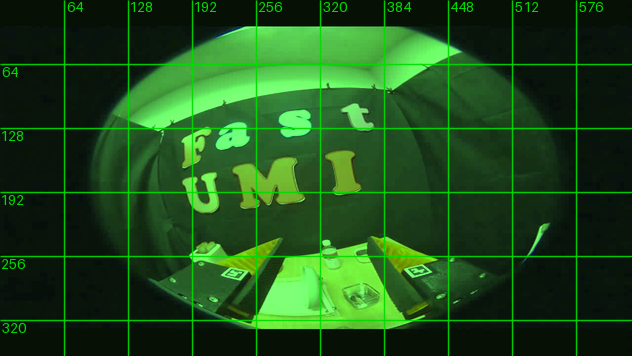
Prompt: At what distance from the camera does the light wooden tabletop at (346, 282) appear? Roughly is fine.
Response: approx. 49 centimeters

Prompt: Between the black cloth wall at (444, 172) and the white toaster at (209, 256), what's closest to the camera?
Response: the white toaster

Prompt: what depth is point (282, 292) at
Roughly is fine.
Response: approx. 44 centimeters

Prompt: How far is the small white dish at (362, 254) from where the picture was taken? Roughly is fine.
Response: approx. 67 centimeters

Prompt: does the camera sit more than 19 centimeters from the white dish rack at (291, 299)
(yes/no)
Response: yes

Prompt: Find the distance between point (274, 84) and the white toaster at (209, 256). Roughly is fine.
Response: approx. 122 centimeters

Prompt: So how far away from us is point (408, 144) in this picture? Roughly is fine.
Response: approx. 86 centimeters

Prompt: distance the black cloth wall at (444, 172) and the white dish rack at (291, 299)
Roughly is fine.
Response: approx. 99 centimeters

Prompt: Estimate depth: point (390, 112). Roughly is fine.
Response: approx. 87 centimeters

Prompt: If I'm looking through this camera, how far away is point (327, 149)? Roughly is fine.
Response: approx. 81 centimeters

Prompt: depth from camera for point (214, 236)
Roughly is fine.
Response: approx. 74 centimeters

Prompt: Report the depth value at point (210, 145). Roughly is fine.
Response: approx. 75 centimeters

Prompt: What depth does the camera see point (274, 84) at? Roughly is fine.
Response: approx. 88 centimeters

